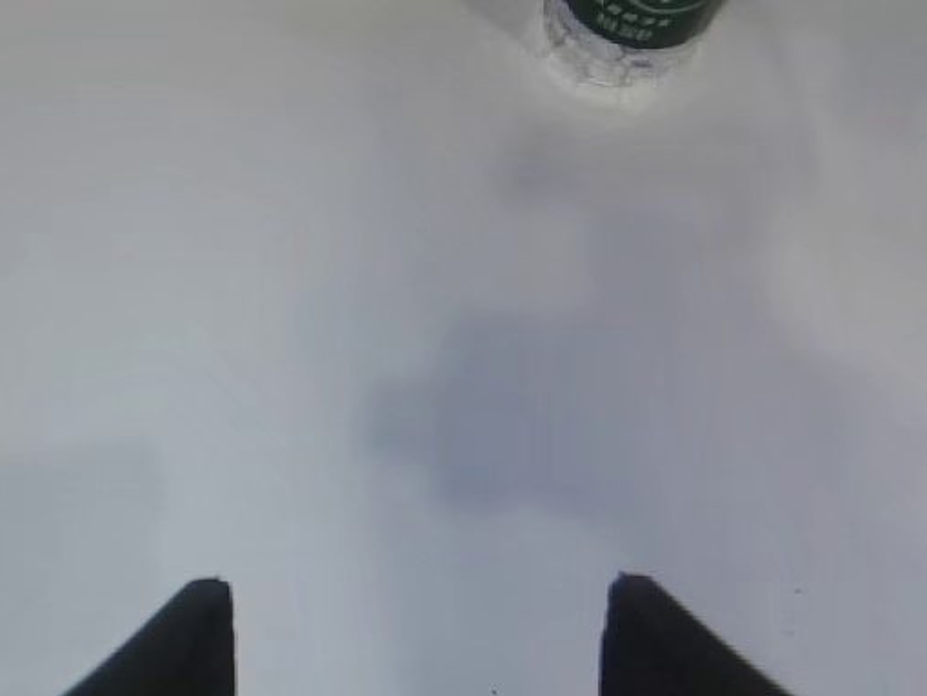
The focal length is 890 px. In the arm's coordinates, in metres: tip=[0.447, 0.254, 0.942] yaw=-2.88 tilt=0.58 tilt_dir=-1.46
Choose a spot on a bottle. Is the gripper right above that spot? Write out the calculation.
Bottle: pixel (613, 44)
Going straight down, the gripper lands at: (358, 614)
Error right in the image: about 0.081 m
Error up in the image: about 0.188 m
Image right, in the arm's axes = (cos(yaw), sin(yaw)) = (cos(-2.88), sin(-2.88)) = (-0.966, -0.259)
Image up, in the arm's axes = (-sin(yaw), cos(yaw)) = (0.259, -0.966)
Move = error right * image right + error up * image up = 0.081 * (-0.966, -0.259) + 0.188 * (0.259, -0.966) = (-0.030, -0.203) m
Goal = tip + move = (0.447, 0.254) + (-0.030, -0.203) = (0.417, 0.051) m
Length of the move = sqrt((-0.030)^2 + (-0.203)^2) = 0.205 m
Lined up (within 0.02 m)? 0.205 >= 0.02, so no
